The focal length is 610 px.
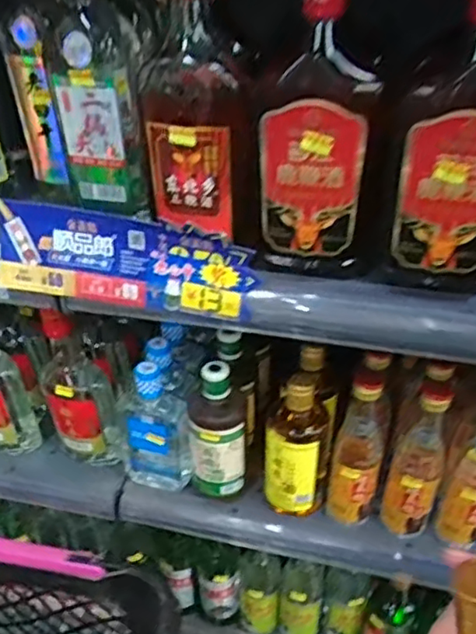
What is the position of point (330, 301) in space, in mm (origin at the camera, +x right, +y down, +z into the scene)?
(77, -12, 518)

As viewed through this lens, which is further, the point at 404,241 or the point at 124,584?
the point at 124,584

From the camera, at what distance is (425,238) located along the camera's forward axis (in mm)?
485

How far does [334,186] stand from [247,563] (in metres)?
0.603

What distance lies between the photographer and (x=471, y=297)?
1.608 feet

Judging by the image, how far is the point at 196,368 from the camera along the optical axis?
0.781 meters

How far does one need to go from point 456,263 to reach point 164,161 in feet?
0.808

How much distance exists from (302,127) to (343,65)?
0.154 ft

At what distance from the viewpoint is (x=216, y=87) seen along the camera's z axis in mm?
473

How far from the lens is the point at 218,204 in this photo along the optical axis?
1.707 ft

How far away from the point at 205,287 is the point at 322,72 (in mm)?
188

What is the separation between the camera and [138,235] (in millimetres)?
541

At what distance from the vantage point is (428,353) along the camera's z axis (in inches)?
20.17

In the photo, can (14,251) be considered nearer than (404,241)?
No

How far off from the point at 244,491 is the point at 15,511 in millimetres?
386

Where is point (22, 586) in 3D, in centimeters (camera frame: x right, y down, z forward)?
(-31.0, 38.7, 83.7)

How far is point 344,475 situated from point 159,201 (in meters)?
0.355

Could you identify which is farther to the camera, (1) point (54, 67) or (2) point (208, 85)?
(1) point (54, 67)

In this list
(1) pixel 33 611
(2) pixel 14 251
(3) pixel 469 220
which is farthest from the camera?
(1) pixel 33 611

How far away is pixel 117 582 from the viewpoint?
763 millimetres

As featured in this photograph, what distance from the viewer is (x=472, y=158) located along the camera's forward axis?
43.7 centimetres

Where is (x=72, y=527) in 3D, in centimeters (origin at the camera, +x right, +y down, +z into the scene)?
(-25.4, 32.4, 90.7)

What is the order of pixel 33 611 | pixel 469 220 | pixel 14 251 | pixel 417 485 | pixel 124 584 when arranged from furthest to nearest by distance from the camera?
pixel 33 611 → pixel 124 584 → pixel 417 485 → pixel 14 251 → pixel 469 220
